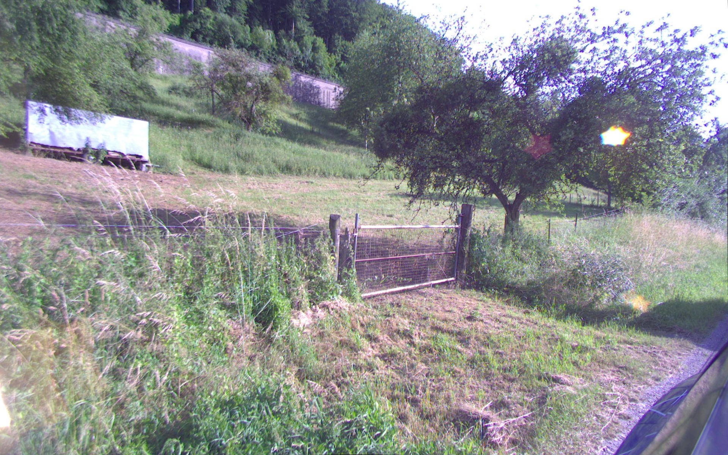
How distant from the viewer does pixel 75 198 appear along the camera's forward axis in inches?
440

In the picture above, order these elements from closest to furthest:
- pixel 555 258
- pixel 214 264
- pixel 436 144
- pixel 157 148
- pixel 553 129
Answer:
pixel 214 264 → pixel 555 258 → pixel 553 129 → pixel 436 144 → pixel 157 148

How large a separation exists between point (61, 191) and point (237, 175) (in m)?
12.8

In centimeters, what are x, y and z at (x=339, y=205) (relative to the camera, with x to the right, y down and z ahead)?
(-99, -86, 1879)

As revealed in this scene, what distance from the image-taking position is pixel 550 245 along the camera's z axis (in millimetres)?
10395

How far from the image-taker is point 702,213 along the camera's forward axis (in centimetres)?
2612

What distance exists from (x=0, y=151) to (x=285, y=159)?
1603 cm

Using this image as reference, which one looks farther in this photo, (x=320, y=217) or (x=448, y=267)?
(x=320, y=217)

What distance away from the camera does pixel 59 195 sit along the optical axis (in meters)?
11.2

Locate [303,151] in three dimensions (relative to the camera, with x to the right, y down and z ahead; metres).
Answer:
(-4.80, -5.87, 32.24)

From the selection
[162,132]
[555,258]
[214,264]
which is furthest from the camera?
[162,132]

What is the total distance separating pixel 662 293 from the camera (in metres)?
6.88

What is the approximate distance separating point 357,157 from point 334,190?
40.9 ft

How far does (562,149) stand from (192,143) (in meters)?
23.2

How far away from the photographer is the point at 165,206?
12830 mm

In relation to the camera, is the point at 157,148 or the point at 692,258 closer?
the point at 692,258

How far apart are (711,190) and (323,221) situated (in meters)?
28.5

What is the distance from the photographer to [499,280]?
25.8 feet

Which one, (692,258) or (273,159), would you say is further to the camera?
(273,159)

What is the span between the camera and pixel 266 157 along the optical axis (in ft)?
90.5

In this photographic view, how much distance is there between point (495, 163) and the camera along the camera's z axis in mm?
10687

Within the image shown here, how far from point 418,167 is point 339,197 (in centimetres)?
1049

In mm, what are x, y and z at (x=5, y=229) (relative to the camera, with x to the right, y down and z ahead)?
(-7036, 119, 7477)
